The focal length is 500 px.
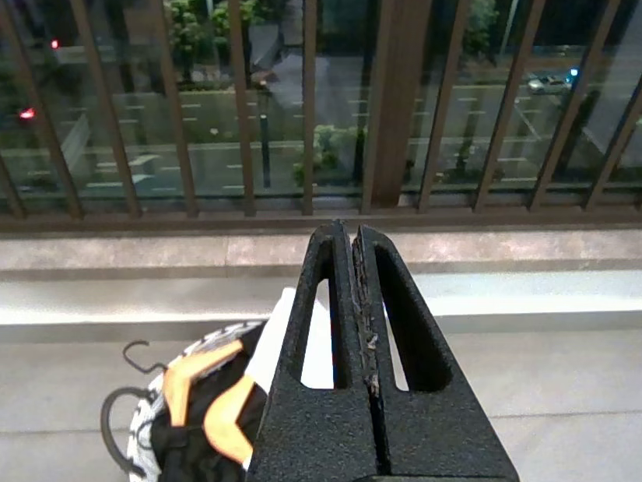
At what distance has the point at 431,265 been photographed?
43.44 inches

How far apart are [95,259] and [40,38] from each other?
444mm

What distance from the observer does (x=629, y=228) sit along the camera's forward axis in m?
1.16

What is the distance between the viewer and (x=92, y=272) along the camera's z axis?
107.1 cm

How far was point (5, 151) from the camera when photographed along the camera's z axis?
1012 millimetres

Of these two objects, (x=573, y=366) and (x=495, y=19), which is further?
(x=573, y=366)

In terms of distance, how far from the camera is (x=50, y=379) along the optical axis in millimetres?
1167

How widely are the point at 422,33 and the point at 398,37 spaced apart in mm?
43

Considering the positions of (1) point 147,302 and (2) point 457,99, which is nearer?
(2) point 457,99

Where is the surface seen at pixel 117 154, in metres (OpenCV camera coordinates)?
(-0.405, -0.172, 1.005)

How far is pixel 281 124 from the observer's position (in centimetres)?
101.2

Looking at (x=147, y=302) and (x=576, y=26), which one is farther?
(x=147, y=302)

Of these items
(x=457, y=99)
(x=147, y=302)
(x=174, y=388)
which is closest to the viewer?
(x=174, y=388)

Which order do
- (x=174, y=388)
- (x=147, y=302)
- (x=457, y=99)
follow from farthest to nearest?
(x=147, y=302), (x=457, y=99), (x=174, y=388)

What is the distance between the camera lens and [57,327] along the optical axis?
1204 millimetres

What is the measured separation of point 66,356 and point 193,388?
23.45 inches

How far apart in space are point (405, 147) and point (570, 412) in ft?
2.28

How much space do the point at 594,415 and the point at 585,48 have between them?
772 millimetres

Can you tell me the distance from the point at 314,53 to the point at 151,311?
707 mm

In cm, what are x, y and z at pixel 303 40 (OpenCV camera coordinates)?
(-3.1, -34.5, 88.2)

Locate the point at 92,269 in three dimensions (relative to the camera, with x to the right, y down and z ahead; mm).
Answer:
(-486, 61, 1068)

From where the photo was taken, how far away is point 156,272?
3.563 ft

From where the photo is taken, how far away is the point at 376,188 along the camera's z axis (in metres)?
1.09
